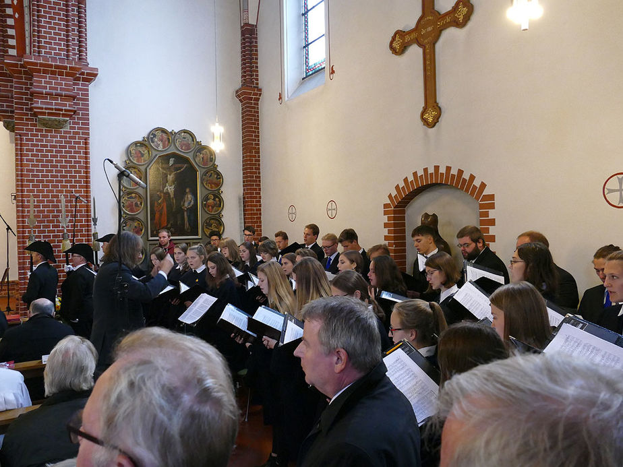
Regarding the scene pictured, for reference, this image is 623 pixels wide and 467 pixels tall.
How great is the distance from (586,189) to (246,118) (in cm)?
846

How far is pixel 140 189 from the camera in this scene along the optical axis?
451 inches

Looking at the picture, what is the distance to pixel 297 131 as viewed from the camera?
10.8m

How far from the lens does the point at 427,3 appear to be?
24.2 feet

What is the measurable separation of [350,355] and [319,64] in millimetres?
9672

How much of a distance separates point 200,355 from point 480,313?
271 centimetres

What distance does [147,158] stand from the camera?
448 inches

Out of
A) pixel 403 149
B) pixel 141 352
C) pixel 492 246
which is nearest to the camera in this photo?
pixel 141 352

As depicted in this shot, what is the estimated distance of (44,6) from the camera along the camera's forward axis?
9492 millimetres

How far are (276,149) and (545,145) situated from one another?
6.78 metres

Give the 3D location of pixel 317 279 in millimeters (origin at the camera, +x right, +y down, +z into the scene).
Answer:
(47, 381, 4141)

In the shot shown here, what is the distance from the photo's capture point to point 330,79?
977 centimetres

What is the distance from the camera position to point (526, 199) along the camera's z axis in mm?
6141

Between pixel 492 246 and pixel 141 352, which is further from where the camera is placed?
pixel 492 246

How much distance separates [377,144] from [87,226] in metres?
5.92

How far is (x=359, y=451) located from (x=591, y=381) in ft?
3.38

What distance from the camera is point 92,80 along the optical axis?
1011 cm

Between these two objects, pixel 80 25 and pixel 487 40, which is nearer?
pixel 487 40

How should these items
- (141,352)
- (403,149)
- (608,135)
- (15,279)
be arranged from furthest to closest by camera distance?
(15,279) > (403,149) > (608,135) > (141,352)

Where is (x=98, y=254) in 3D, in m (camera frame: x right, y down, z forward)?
(-4.65, 0.46, 11.06)

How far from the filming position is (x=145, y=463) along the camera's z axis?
0.94 metres

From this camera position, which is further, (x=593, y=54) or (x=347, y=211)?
(x=347, y=211)

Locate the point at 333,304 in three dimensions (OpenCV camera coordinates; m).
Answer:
(0.09, 0.30, 2.13)
